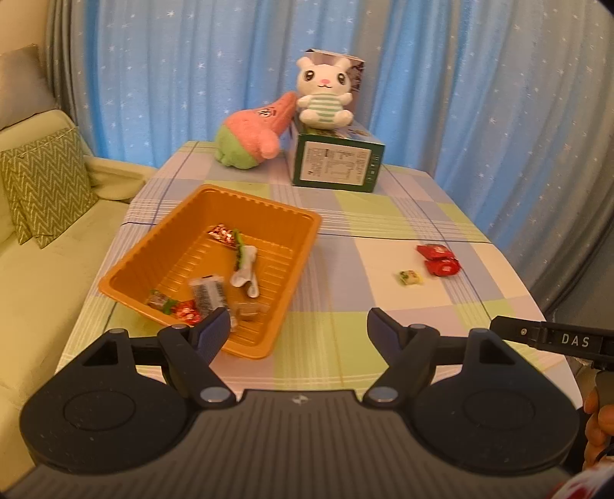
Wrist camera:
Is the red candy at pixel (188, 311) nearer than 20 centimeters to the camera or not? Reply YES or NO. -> NO
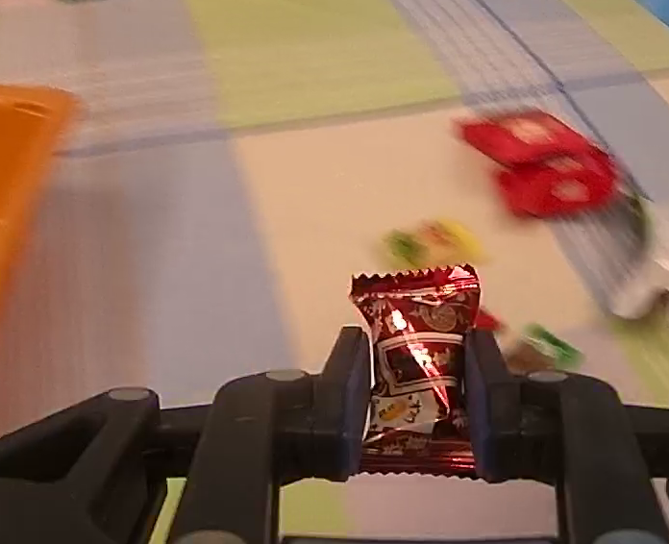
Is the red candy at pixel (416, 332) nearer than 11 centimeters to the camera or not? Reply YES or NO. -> NO
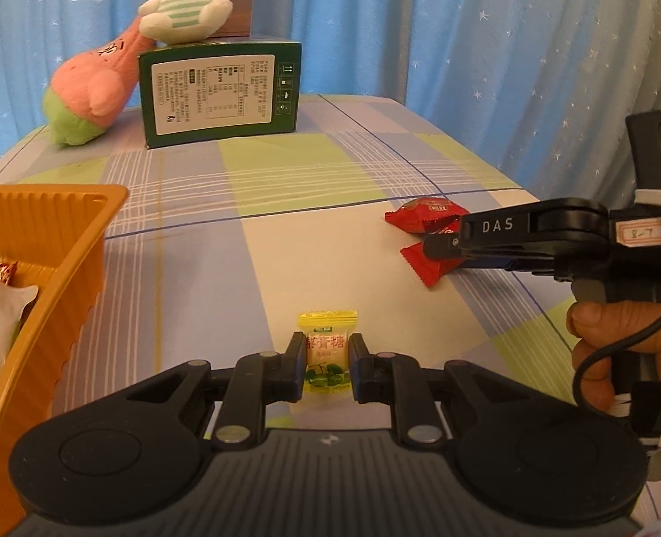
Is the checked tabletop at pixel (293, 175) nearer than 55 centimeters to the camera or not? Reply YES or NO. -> YES
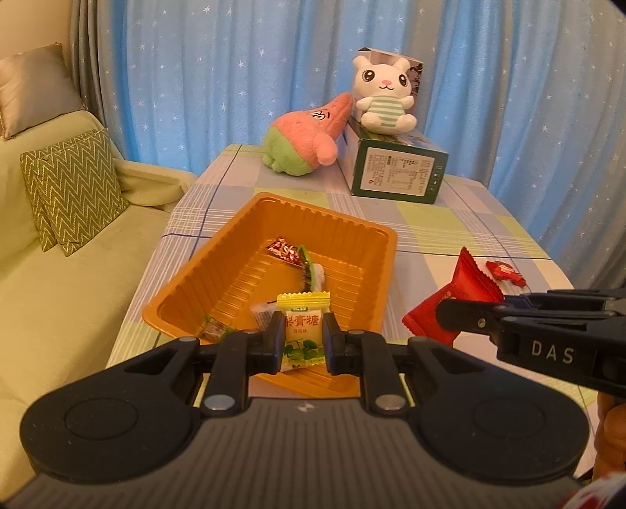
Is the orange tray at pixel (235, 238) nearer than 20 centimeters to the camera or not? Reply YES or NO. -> NO
